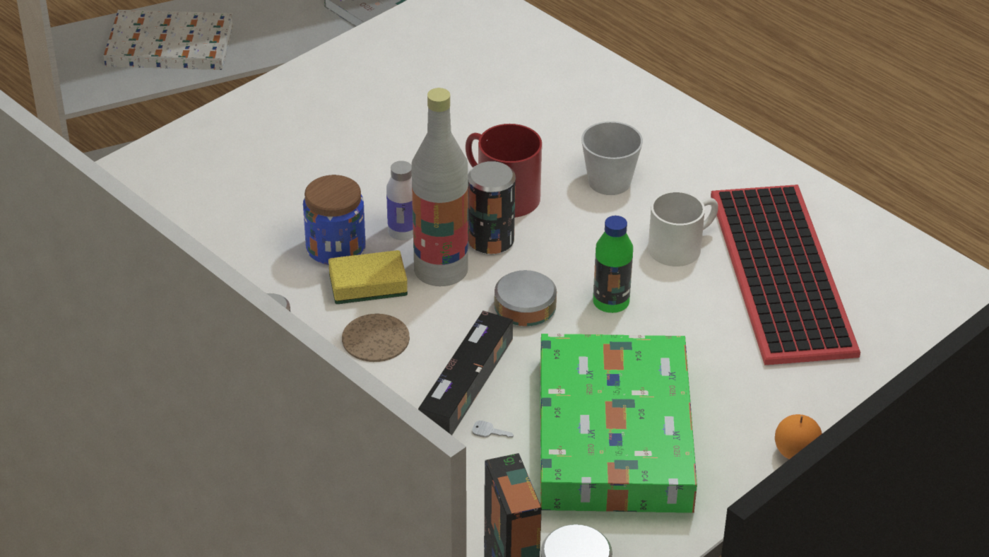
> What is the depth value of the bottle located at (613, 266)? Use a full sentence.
From the lens, the bottle located at (613, 266) is about 2.70 m away.
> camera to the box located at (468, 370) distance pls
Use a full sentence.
The distance between the lens and the box located at (468, 370) is 2.61 m.
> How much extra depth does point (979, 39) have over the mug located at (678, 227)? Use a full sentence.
The distance from the camera to point (979, 39) exceeds that to the mug located at (678, 227) by 1.67 m.
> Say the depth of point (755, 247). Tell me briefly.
The depth of point (755, 247) is 2.84 m.
